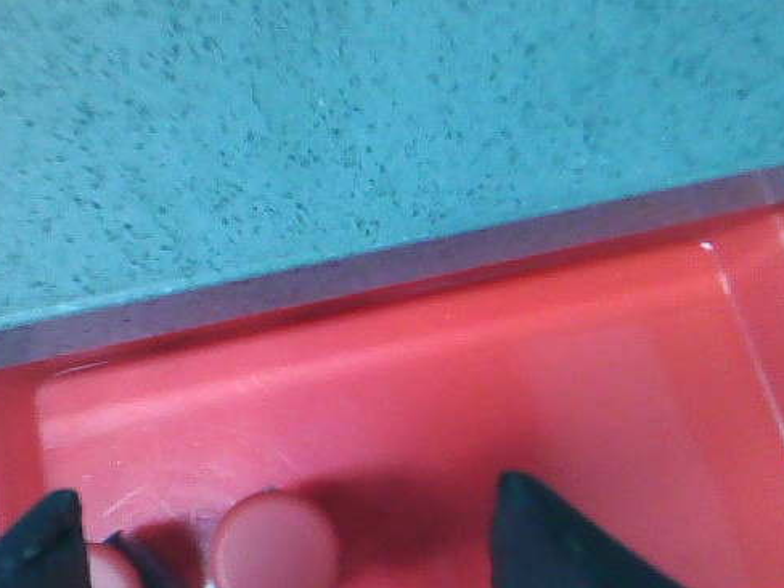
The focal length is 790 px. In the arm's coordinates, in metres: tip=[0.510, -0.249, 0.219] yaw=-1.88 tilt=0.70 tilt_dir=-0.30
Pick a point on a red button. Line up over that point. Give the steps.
Red button: at (277, 561)
Going straight down, the gripper lands at: (306, 577)
Gap right in the image ≈ -0.008 m
Gap up in the image ≈ 0.005 m
Image right, in the arm's axes = (cos(yaw), sin(yaw)) = (cos(-1.88), sin(-1.88)) = (-0.304, -0.953)
Image up, in the arm's axes = (-sin(yaw), cos(yaw)) = (0.953, -0.304)
Move = gap right × image right + gap up × image up = -0.008 × (-0.304, -0.953) + 0.005 × (0.953, -0.304) = (0.007, 0.006) m
Goal = tip + move = (0.510, -0.249) + (0.007, 0.006) = (0.517, -0.243) m
Length of the move = √(0.007² + 0.006²) = 0.009 m
Lined up before moving (within 0.02 m)? 0.009 < 0.02, so yes
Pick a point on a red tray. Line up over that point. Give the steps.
Red tray: at (543, 379)
Going straight down, the gripper lands at: (306, 577)
Gap right in the image ≈ 0.096 m
Gap up in the image ≈ 0.076 m
Image right, in the arm's axes = (cos(yaw), sin(yaw)) = (cos(-1.88), sin(-1.88)) = (-0.304, -0.953)
Image up, in the arm's axes = (-sin(yaw), cos(yaw)) = (0.953, -0.304)
Move = gap right × image right + gap up × image up = 0.096 × (-0.304, -0.953) + 0.076 × (0.953, -0.304) = (0.043, -0.115) m
Goal = tip + move = (0.510, -0.249) + (0.043, -0.115) = (0.553, -0.364) m
Length of the move = √(0.043² + (-0.115)²) = 0.123 m
Lined up before moving (within 0.02 m)? 0.123 ≥ 0.02, so no
